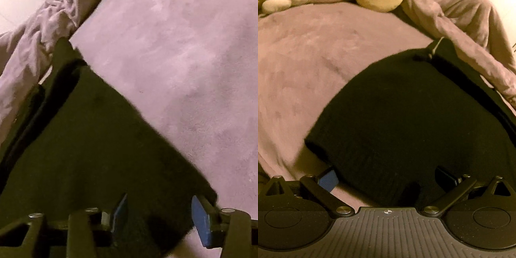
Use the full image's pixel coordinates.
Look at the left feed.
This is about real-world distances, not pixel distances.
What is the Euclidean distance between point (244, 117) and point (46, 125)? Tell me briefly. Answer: The distance is about 355 mm.
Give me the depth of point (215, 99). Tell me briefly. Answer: About 172 mm.
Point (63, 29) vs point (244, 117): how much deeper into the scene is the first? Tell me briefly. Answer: I'd say 596 mm.
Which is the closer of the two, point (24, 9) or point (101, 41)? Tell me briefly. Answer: It's point (101, 41).
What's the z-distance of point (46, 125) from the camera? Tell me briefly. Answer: Looks like 431 mm.
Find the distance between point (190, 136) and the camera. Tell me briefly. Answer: It's 176 mm away.
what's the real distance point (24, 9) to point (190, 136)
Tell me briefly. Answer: Looks like 2302 mm.
